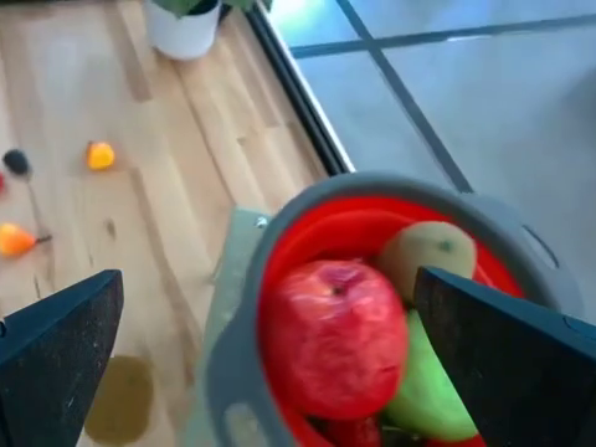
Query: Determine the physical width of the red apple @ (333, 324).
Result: 0.070 m
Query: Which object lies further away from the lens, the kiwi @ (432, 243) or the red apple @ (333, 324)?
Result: The kiwi
